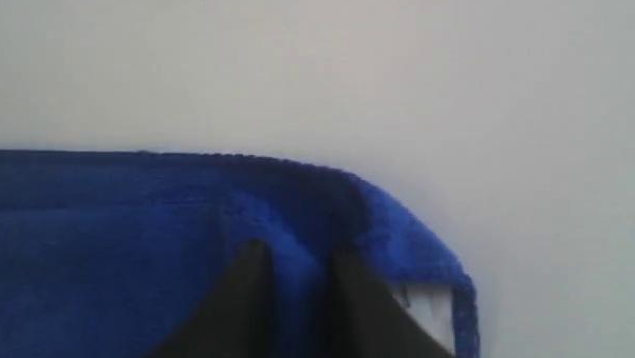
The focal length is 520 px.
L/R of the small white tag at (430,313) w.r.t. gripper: right
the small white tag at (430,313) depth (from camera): 13 cm
